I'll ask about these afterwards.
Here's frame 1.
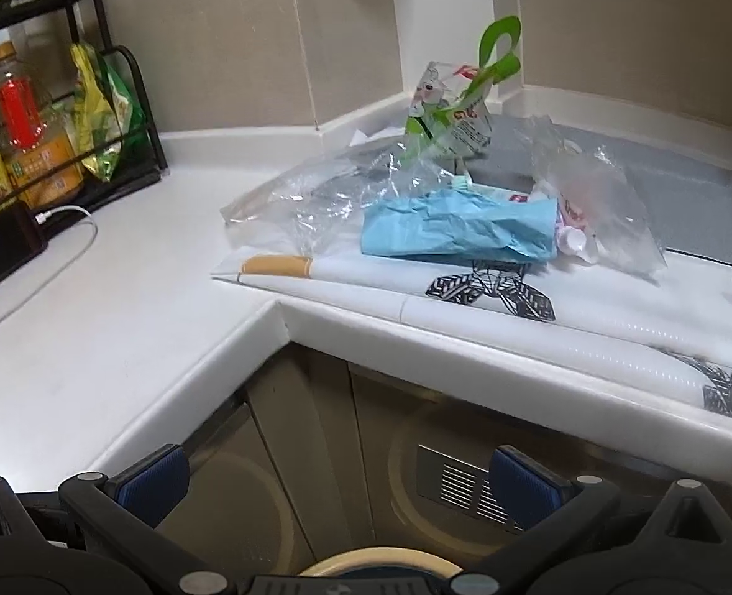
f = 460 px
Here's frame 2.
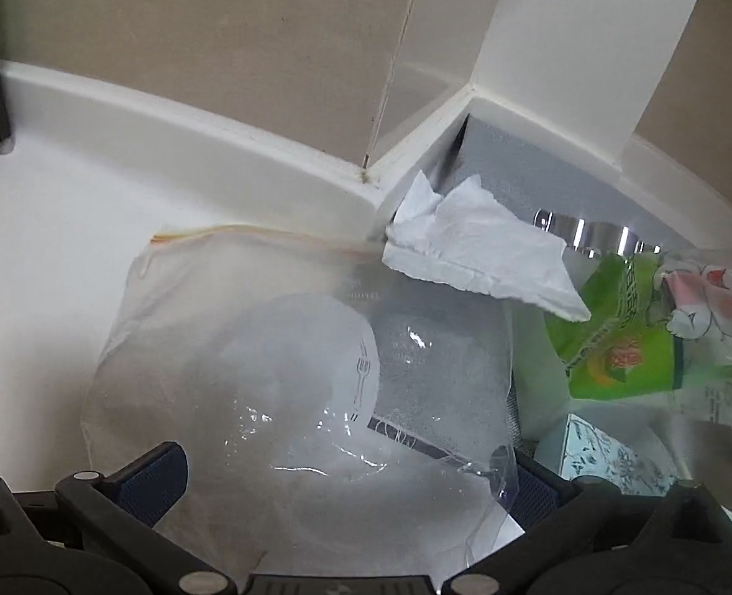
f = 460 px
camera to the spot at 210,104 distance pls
212 millimeters
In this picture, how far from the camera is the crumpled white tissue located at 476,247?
234 millimeters
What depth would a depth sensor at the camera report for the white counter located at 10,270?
196 millimeters
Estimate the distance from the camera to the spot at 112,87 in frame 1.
549 millimeters
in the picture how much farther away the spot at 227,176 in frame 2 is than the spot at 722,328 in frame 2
81 millimeters
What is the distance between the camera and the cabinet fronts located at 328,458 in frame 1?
397 millimeters
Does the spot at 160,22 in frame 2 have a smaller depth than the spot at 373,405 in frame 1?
yep
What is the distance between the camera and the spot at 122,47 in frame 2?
201 millimeters
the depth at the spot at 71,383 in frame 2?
166 millimeters
